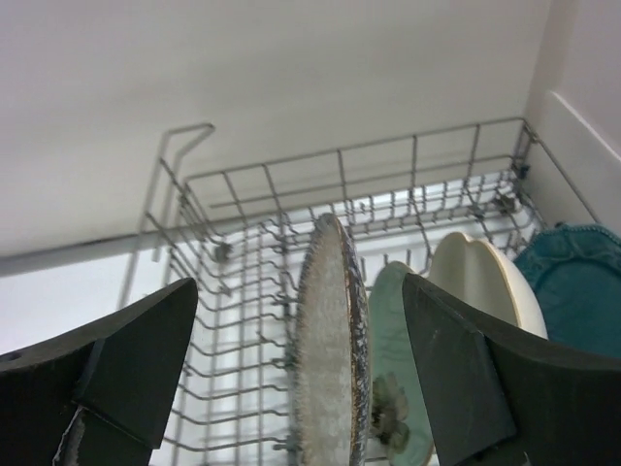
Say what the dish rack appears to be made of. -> Metal wire
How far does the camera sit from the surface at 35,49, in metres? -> About 0.480 m
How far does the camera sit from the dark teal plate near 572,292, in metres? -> About 0.388 m
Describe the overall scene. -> A wire dish rack stands on a white surface against a plain pale wall, with several plates or dishes upright in its right half and the left part empty. Two dark gripper fingers reach in from the bottom of the view, on either side of a speckled plate. Pale green, cream and dark teal dishes stand further to the right.
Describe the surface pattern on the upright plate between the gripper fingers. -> It has a fine, speckled pattern on its pale surface, with a darker brown rim.
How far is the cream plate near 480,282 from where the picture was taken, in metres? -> About 0.357 m
